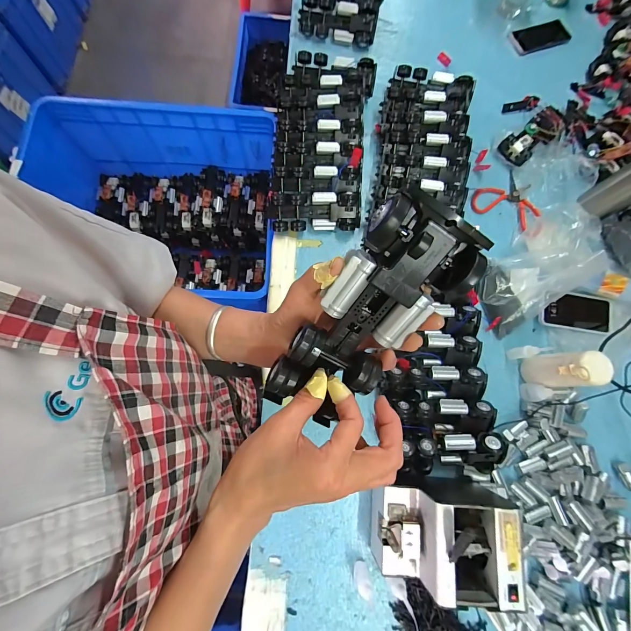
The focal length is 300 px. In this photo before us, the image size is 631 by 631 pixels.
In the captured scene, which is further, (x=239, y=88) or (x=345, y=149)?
(x=239, y=88)

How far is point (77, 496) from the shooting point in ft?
0.54

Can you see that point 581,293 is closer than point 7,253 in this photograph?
No

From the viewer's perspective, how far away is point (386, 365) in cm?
24.7

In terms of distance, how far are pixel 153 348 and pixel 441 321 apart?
8.59 inches

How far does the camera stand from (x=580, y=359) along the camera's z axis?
0.49m

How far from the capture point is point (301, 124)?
2.136 feet

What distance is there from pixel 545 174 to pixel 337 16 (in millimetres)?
629

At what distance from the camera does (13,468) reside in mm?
147

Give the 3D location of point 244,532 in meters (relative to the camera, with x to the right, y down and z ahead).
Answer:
(-0.051, 0.156, 0.218)

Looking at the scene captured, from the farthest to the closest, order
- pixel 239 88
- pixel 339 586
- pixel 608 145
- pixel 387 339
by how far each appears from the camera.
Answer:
pixel 239 88 → pixel 608 145 → pixel 339 586 → pixel 387 339

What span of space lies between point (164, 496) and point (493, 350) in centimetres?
63.6

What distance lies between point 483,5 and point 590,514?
4.083 feet

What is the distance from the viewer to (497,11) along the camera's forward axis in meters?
0.84

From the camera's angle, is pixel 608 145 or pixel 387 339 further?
pixel 608 145

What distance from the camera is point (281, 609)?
495mm

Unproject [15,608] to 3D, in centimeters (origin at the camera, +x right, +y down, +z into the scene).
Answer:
(-13.1, 12.7, 13.2)

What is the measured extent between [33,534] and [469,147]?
0.85 m

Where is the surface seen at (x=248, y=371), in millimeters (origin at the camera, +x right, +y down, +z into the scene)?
(-134, 110, 603)

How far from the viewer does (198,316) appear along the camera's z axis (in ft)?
1.04

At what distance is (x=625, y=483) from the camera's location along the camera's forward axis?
1.855 feet

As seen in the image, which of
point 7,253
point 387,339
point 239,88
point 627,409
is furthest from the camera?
point 239,88

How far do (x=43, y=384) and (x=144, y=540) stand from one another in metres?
0.11
